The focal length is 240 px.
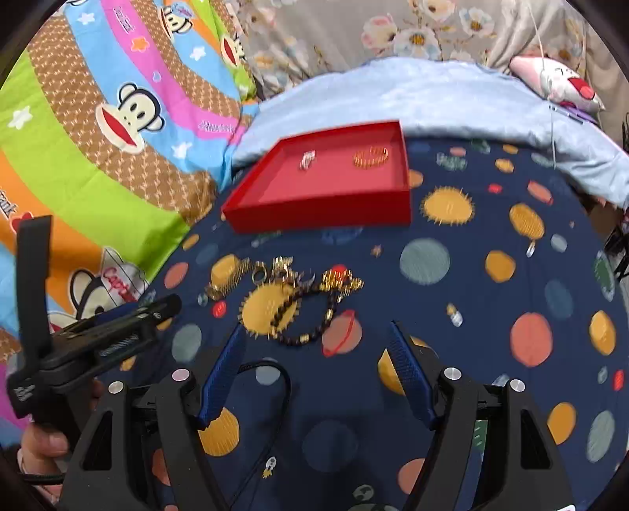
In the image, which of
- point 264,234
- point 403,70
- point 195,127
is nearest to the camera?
point 264,234

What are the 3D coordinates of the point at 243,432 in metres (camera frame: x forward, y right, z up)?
(0.163, -0.061, -0.141)

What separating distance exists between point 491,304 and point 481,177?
21.0cm

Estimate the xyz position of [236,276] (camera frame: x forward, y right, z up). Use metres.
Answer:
(0.287, -0.096, -0.014)

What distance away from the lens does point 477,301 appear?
0.178m

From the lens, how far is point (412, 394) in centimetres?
7.4

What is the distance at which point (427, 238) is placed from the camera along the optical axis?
23.7 cm

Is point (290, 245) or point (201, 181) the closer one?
point (290, 245)

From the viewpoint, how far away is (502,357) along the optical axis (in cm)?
14.0

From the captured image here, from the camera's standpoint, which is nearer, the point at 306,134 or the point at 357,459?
the point at 357,459

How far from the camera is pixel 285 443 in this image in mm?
151

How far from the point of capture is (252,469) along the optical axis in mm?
139

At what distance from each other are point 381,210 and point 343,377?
0.171m

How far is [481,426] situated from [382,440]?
0.075 meters

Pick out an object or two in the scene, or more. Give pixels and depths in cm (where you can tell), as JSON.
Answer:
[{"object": "red tray", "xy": [326, 214], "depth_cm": 27.2}, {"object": "pink plush toy", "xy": [562, 80]}, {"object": "dark beaded bracelet", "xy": [310, 314]}, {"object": "gold bangle", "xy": [370, 157]}, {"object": "gold chain", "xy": [232, 277]}, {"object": "floral pillow", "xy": [393, 31]}]

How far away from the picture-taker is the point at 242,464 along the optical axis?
0.466 feet

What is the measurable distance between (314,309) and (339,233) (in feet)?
0.304

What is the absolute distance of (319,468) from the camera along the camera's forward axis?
0.432 ft
